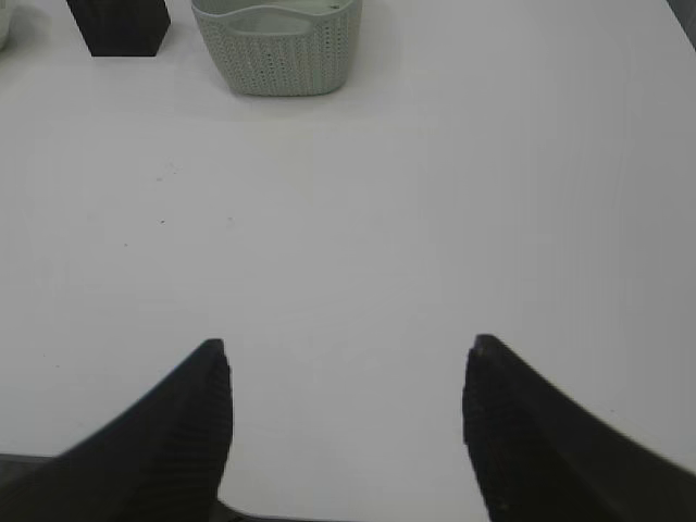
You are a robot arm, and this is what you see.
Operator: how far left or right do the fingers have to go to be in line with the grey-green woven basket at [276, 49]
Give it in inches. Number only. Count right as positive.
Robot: -2.1
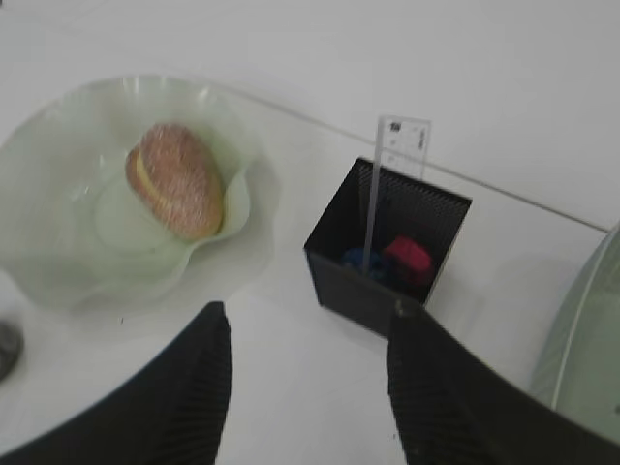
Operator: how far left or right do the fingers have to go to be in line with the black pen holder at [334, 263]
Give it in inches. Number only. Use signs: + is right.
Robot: 0.7
